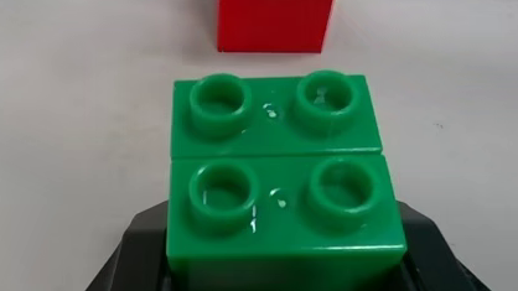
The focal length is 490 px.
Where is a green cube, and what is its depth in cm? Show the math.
Position in the image: (286, 233)
Opposite edges: (170, 206), (394, 200)
Apparent span = √((394 − 170)² + (206 − 200)²) = 224 px
Real span ≈ 3.4 cm
Distance from the camera = focal length × real span ÷ apparent span = 490 × 3.4 ÷ 224 = 7.4 cm
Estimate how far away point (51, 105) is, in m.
0.126
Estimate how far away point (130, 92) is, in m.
0.130
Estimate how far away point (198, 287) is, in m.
0.077
